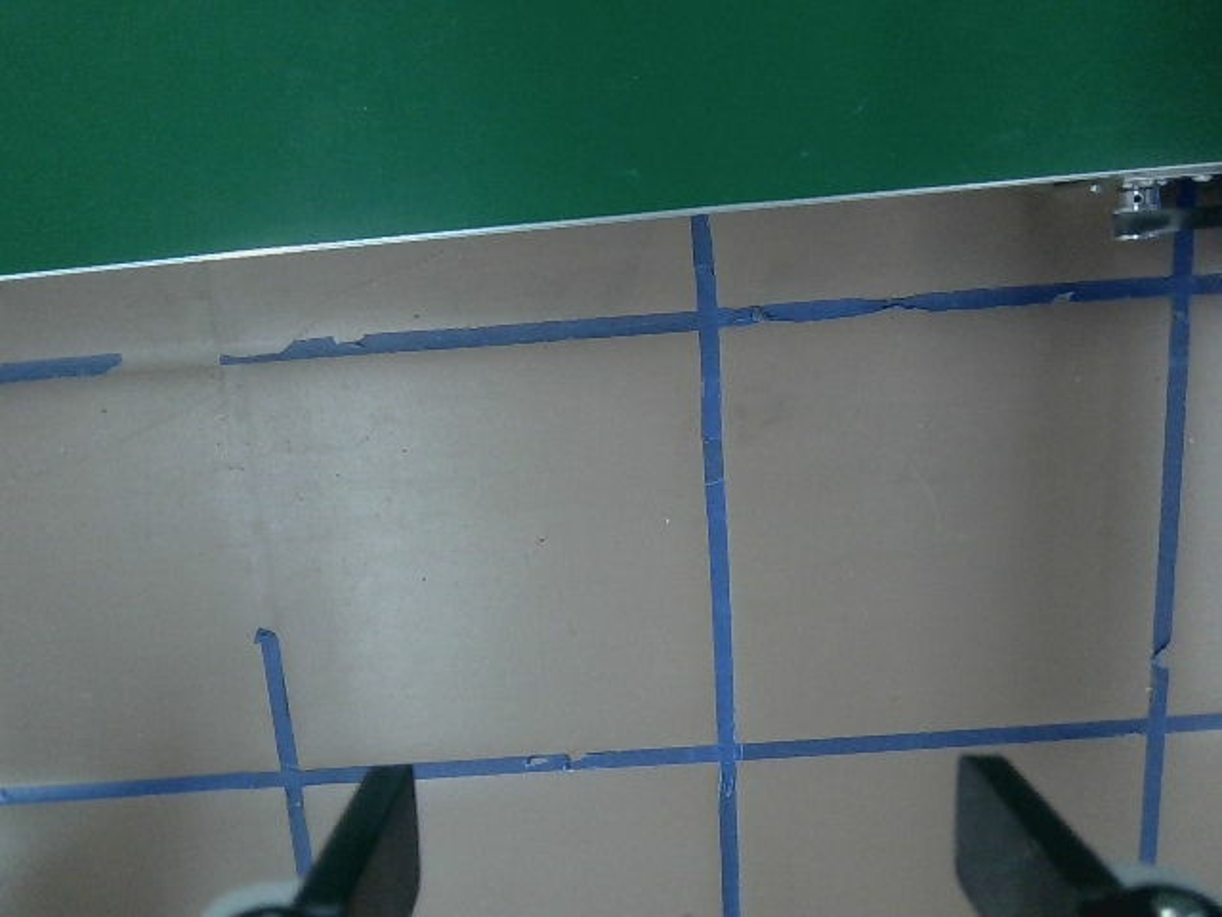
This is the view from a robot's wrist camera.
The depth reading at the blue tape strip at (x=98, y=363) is 0.454 meters.
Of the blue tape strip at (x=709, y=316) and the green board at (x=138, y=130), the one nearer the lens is the green board.
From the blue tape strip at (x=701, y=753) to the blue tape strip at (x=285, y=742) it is 0.232 meters.
